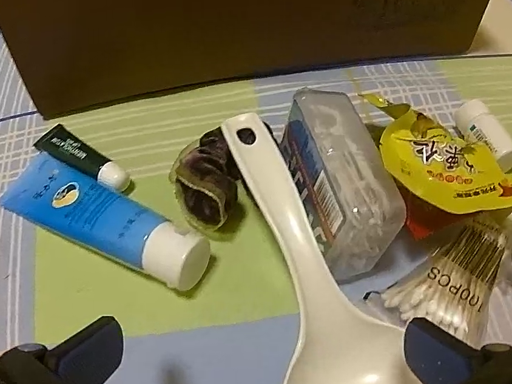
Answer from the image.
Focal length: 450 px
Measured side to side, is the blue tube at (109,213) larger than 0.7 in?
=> Yes.
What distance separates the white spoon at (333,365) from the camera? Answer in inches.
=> 7.4 in.
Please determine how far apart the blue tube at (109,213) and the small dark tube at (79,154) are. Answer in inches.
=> 2.4 in.
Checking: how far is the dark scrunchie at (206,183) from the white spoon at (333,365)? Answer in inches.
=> 4.1 in.
